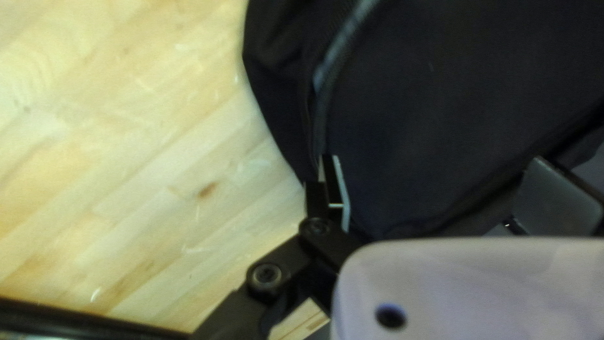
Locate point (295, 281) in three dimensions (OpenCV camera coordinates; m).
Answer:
(0.000, 0.034, 0.096)

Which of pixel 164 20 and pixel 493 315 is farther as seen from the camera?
pixel 164 20

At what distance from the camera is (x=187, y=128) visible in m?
0.261

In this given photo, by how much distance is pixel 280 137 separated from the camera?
28.4 centimetres

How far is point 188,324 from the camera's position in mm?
443

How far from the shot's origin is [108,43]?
0.672 feet

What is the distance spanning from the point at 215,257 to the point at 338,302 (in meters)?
0.330

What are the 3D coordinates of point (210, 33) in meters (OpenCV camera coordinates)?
(-0.059, -0.089, 0.224)

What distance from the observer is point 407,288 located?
0.226ft

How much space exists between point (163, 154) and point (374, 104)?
6.87 inches

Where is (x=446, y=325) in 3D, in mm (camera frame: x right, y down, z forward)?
(28, 30, 62)

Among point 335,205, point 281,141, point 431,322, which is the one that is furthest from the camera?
point 281,141

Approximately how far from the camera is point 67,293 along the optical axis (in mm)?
321

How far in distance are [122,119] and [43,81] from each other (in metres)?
0.049

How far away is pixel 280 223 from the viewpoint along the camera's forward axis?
383 mm

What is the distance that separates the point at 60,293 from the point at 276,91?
28.6 centimetres

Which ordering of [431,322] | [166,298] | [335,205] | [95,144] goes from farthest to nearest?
[166,298] > [95,144] > [335,205] > [431,322]

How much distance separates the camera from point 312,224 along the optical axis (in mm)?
106

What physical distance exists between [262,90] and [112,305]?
0.292 m

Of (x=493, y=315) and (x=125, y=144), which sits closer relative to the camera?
(x=493, y=315)

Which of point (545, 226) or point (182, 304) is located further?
point (182, 304)

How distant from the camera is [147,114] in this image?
9.52 inches

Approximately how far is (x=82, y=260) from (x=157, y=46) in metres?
0.213
